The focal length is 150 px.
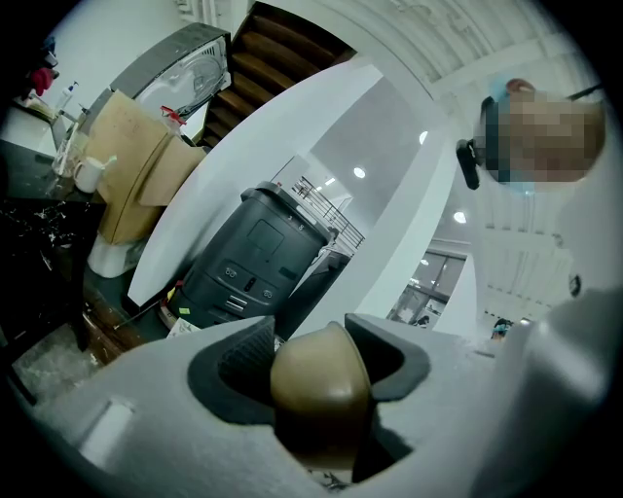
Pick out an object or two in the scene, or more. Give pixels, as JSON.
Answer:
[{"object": "bowl", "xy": [319, 385]}]

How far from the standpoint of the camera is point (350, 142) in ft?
13.36

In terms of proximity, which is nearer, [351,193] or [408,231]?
[408,231]

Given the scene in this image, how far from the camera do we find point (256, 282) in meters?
0.73

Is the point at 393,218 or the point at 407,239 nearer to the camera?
the point at 407,239

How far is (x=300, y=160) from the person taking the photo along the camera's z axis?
6.190ft

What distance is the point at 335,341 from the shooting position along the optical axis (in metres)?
0.09

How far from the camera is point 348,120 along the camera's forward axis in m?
3.48

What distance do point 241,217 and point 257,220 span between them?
3.33 inches

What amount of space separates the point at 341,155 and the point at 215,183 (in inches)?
204.90

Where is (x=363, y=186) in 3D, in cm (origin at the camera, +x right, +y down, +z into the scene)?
(200.7, -232.2, 522.9)

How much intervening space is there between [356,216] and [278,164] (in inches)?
219.89

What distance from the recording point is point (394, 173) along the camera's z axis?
425.0 cm

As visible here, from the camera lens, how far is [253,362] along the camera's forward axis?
7.9 centimetres

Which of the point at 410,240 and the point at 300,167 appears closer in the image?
the point at 410,240

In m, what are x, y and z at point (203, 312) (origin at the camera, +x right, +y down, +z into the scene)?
(-0.568, 0.351, 0.638)

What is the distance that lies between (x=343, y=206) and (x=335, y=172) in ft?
5.18

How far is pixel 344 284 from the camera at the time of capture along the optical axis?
714mm
